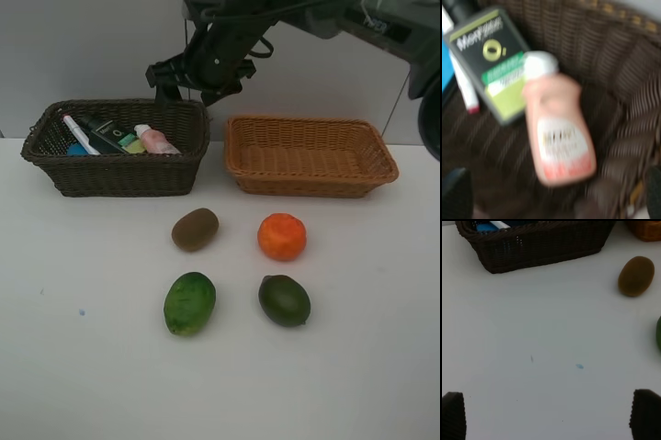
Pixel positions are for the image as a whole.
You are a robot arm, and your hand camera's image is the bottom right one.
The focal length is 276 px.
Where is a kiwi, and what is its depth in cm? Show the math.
Position in the image: (637, 275)
Endpoints: (622, 269), (650, 284)
Size in the image = sqrt((650 - 622)**2 + (284 - 269)**2) = 32 px
Physical size ~ 5.4 cm
Distance from the camera = focal length * physical size / size in the image = 276 * 5.4 / 32 = 46.6 cm
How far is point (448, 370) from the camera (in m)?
0.397
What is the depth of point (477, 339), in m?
0.432
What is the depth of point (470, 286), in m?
0.502
